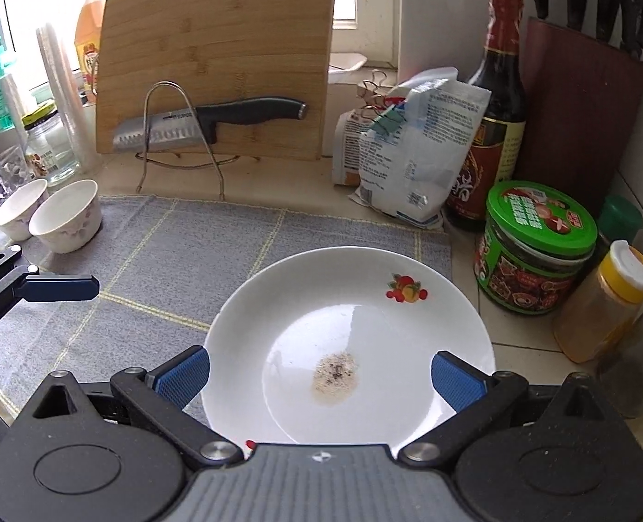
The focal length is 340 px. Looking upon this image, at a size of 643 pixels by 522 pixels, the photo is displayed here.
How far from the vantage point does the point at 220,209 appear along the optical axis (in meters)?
0.382

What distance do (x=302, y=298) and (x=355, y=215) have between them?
0.463ft

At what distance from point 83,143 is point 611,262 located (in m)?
0.724

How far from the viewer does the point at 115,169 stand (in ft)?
1.620

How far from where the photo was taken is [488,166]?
27.8 cm

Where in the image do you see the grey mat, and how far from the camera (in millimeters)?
[157, 250], 339 millimeters

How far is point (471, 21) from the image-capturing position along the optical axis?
0.277 metres

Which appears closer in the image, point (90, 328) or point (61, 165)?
point (90, 328)

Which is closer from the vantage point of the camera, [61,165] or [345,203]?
[345,203]

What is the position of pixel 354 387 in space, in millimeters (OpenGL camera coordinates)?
(22, -84, -218)

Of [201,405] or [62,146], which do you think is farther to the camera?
[62,146]

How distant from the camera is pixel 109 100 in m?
0.384

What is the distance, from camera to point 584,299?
0.209 metres

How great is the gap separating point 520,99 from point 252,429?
0.326 m

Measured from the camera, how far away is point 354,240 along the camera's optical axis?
1.091 ft

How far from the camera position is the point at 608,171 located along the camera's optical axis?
232 mm

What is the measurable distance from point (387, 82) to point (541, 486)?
39.8cm

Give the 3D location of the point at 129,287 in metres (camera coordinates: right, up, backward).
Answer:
(-0.191, -0.025, -0.305)
